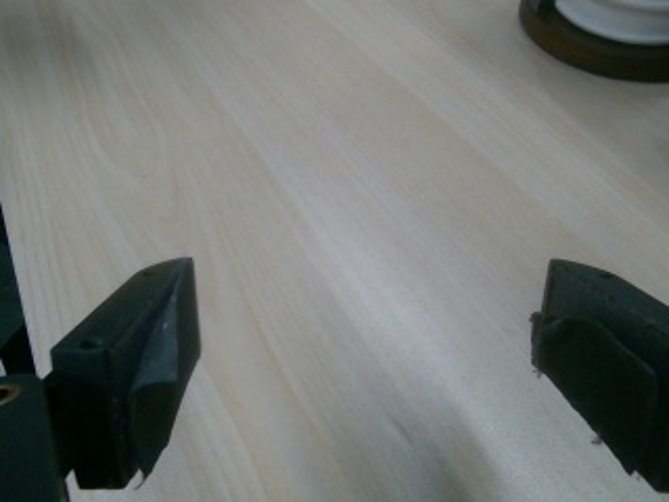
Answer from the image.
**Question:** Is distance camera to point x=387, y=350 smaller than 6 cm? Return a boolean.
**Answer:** false

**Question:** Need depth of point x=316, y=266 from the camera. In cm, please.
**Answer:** 16.9

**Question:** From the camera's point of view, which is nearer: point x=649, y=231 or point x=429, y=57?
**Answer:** point x=649, y=231

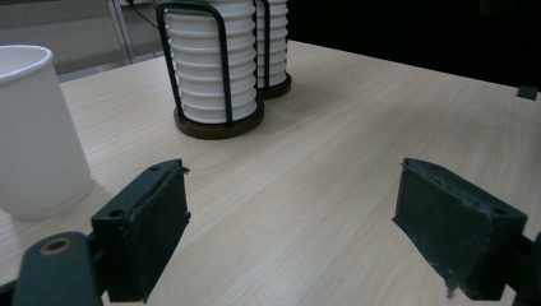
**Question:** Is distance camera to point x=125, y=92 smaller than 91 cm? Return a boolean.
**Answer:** true

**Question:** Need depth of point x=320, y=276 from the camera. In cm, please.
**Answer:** 17.3

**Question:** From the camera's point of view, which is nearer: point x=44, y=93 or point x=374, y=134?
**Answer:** point x=44, y=93

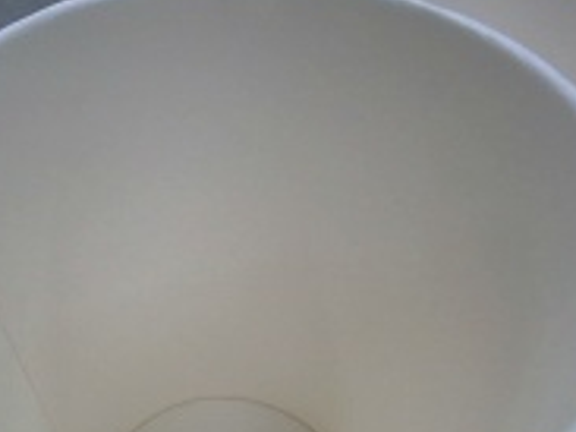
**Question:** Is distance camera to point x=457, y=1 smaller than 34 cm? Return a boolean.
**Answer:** true

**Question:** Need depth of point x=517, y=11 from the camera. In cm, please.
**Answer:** 20.4

